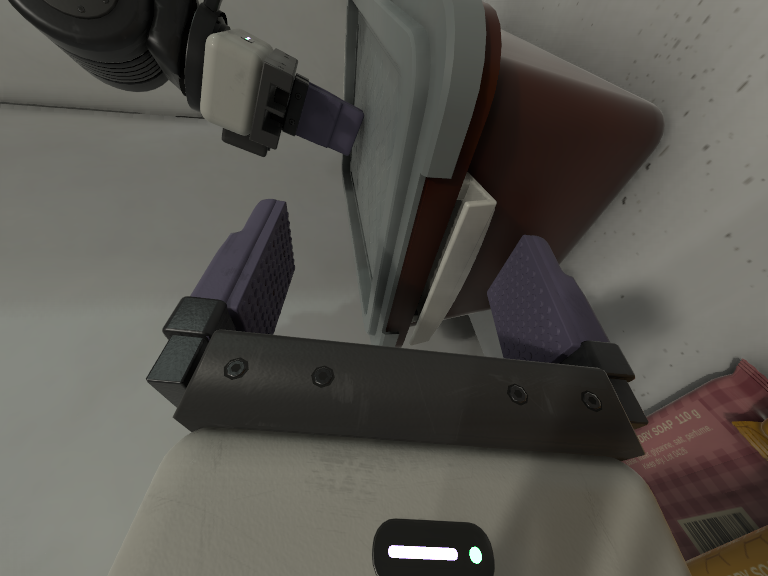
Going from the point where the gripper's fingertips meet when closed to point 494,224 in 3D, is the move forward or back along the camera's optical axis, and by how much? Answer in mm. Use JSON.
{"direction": "forward", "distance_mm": 36}

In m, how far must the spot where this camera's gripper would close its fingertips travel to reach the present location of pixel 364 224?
0.162

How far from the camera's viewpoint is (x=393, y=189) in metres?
0.135

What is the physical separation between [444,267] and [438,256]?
25 millimetres

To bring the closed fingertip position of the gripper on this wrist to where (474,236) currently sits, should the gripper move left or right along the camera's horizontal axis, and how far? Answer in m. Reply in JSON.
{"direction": "right", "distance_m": 0.032}

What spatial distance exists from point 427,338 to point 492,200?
10.3cm

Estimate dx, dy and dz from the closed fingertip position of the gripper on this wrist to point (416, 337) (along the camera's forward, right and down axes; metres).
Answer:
(0.055, 0.013, 0.047)

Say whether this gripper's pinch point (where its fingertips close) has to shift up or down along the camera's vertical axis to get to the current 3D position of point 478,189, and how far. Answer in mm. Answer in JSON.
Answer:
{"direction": "up", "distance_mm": 25}

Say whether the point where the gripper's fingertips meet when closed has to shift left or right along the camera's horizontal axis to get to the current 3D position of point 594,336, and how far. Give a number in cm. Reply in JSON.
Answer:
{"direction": "right", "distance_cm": 5.6}

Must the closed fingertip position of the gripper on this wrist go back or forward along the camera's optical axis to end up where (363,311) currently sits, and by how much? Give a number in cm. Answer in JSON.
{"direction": "forward", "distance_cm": 11.5}

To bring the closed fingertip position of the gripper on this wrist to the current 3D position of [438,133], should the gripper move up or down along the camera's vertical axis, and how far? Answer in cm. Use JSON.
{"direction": "up", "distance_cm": 3.8}

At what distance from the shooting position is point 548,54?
0.203 metres

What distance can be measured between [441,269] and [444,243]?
0.069 feet

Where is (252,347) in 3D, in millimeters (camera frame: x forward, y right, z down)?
(64, -29, 13)

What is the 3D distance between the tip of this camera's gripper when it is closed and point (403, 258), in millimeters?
21

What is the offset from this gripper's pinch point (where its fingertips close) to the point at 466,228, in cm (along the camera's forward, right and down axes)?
(-0.9, 2.7, -0.9)

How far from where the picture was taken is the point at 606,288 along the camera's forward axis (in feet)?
0.615

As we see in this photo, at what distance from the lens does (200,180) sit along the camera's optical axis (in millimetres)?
508

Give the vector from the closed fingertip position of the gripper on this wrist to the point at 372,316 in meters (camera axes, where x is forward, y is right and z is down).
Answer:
(0.078, -0.015, 0.036)

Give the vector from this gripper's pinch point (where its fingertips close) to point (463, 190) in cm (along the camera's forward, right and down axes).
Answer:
(-0.3, 2.7, -2.7)
